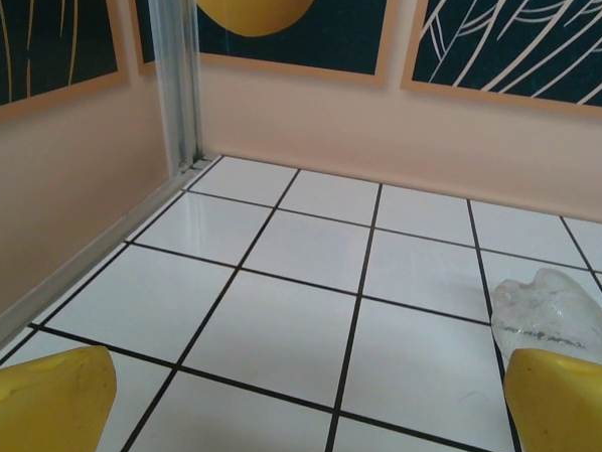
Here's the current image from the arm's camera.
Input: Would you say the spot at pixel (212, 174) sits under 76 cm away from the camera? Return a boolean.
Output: true
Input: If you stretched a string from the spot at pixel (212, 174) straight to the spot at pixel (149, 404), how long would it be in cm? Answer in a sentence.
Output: The vector from the spot at pixel (212, 174) to the spot at pixel (149, 404) has a length of 28.8 cm.
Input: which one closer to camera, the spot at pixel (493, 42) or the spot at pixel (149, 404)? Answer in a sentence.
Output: Measured from the camera, the closer of the spot at pixel (493, 42) and the spot at pixel (149, 404) is the spot at pixel (149, 404).
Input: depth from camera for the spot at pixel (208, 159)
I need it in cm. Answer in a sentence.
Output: Along the camera's viewing axis, the spot at pixel (208, 159) is 53.4 cm out.
